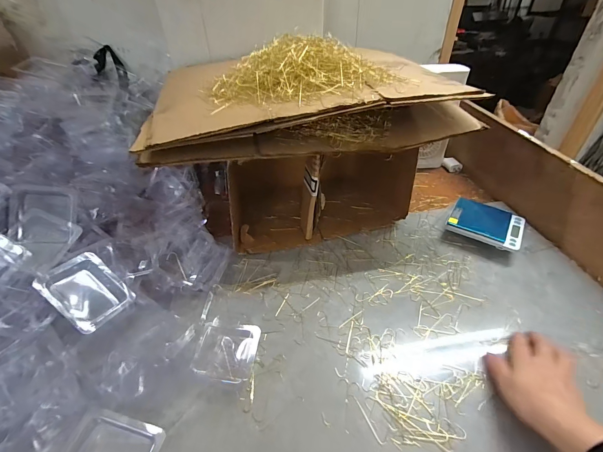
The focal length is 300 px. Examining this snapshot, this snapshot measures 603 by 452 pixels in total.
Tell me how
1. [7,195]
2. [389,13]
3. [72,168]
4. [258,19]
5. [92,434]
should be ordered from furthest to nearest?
[389,13]
[258,19]
[72,168]
[7,195]
[92,434]

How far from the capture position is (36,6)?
0.691 m

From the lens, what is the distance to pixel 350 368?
417mm

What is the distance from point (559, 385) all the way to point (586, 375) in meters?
0.109

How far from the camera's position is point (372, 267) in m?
0.563

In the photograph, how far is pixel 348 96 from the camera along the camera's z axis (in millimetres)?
457

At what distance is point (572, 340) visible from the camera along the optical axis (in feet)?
1.438

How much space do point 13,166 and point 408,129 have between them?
619mm

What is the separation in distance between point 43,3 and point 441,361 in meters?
1.084

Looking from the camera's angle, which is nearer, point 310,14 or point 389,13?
point 310,14

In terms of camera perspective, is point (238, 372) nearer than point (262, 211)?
Yes

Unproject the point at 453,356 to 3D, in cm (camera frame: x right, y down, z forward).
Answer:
(21.4, 18.4, 42.8)

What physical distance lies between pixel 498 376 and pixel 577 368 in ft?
0.409

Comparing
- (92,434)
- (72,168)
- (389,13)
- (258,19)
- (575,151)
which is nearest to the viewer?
(92,434)

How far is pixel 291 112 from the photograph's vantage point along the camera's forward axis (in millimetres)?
431

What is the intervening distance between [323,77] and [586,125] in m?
1.325

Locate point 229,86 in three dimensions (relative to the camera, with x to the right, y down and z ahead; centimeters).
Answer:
(-11.7, -22.8, 49.7)

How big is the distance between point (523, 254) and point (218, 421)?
23.20 inches

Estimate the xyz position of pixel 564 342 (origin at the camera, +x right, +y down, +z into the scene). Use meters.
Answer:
(0.376, 0.167, 0.434)

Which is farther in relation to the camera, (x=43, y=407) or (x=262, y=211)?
(x=262, y=211)

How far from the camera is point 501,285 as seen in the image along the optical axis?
526 mm

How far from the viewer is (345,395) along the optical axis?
391mm

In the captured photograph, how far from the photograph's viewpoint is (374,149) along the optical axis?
0.475 metres
